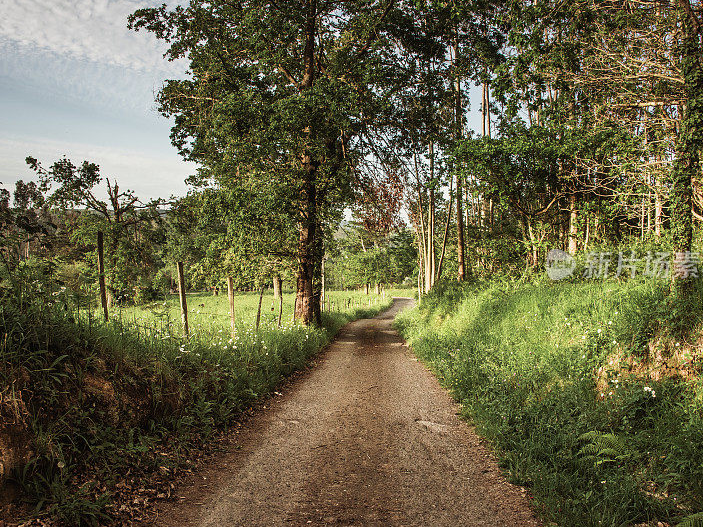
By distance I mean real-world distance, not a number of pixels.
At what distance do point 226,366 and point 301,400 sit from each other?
1.64 meters

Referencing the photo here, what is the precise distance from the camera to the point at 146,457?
4.53 metres

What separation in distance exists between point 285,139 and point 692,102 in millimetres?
9073

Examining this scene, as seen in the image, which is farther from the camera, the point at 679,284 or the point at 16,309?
the point at 679,284

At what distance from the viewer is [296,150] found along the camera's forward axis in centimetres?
1190

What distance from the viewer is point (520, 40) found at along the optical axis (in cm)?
649

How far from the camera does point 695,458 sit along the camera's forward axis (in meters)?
3.78

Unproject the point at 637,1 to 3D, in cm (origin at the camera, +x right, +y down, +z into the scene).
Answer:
(498, -456, 645)

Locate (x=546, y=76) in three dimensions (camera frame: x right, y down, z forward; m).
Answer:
(3.90, -3.73, 7.49)

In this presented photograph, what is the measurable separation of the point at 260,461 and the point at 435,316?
11.9 meters

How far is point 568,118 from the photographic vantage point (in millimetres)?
12254

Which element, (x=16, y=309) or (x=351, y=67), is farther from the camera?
(x=351, y=67)

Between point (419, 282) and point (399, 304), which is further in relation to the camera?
point (399, 304)

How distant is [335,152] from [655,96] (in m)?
8.99

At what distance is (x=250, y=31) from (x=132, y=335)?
9.61 m

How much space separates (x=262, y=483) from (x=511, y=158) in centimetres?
1304

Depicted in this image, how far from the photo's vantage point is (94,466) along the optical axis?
403cm

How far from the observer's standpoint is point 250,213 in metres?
11.6

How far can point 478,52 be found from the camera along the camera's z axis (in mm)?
13576

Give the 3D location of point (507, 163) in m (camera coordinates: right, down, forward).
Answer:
(5.63, -3.60, 13.56)

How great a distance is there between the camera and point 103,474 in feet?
13.2

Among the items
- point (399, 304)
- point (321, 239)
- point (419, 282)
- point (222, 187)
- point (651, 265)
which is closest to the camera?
point (651, 265)

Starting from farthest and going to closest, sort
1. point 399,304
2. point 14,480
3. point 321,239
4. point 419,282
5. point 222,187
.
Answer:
point 399,304 > point 419,282 > point 321,239 > point 222,187 > point 14,480
